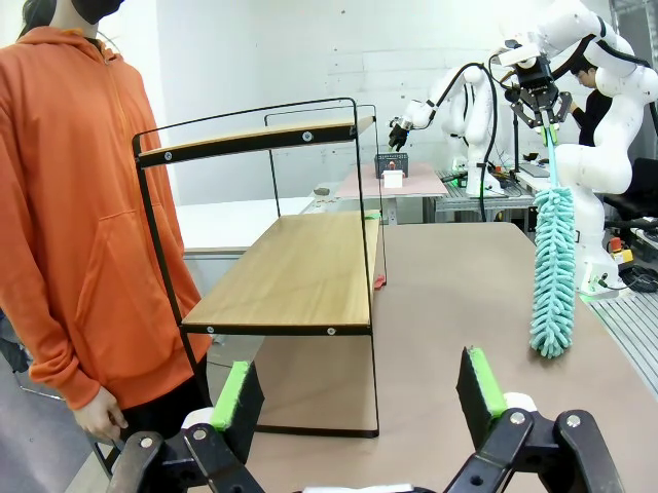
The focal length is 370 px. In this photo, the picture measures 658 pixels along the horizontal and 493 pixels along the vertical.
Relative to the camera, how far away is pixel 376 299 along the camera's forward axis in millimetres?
702

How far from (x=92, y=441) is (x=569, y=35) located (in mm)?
1781

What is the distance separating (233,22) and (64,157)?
288.0cm

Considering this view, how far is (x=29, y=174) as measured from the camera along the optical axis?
0.384 metres

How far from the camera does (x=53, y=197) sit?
409mm

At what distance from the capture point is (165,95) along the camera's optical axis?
174.7 centimetres

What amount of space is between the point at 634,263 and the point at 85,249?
4.539ft

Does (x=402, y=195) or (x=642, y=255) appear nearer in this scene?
(x=642, y=255)

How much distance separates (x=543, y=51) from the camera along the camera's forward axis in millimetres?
552

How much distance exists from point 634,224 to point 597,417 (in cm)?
105.3

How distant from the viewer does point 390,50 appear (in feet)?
10.294

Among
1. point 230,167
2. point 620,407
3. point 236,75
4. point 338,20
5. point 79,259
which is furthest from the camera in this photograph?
point 338,20

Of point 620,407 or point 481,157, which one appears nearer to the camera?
point 620,407

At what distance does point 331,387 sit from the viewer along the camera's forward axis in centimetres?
48.8

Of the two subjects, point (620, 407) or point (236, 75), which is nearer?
point (620, 407)

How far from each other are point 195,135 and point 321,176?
1.609 metres

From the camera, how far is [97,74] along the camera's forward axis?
18.80 inches

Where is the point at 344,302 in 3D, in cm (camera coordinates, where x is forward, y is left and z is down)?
(37.6, -1.5, 5.1)

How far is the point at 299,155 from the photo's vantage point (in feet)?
11.482

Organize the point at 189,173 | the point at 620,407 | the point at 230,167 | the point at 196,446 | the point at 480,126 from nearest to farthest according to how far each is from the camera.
the point at 196,446 < the point at 620,407 < the point at 480,126 < the point at 189,173 < the point at 230,167

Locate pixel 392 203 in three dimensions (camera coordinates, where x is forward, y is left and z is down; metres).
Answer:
(2.043, -0.345, -0.268)

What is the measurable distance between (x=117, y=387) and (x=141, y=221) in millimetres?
280

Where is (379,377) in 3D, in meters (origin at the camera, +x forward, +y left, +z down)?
(0.497, -0.069, 0.175)
